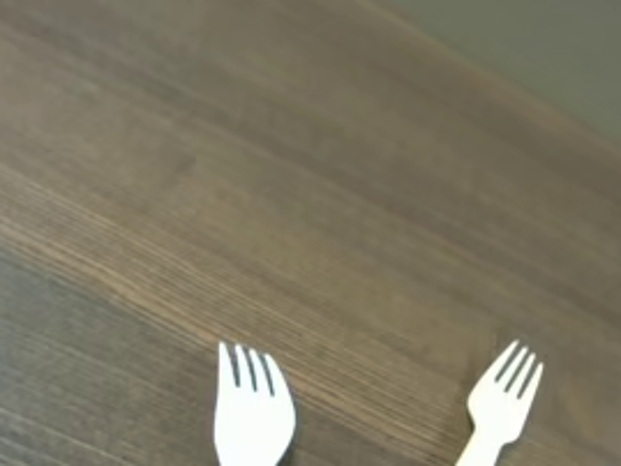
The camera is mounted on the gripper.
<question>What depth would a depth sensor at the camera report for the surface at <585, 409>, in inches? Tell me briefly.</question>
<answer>Approximately 13.4in.</answer>
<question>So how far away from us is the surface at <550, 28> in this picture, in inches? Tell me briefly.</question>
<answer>It's about 21.6in away.</answer>
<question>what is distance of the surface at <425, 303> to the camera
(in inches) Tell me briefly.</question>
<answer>Roughly 13.7in.</answer>
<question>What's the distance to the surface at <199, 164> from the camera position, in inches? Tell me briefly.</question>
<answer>Its depth is about 13.8in.</answer>
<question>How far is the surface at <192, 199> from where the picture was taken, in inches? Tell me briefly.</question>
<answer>Estimated at 13.1in.</answer>
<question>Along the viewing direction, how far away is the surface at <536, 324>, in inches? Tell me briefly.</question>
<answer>About 14.7in from the camera.</answer>
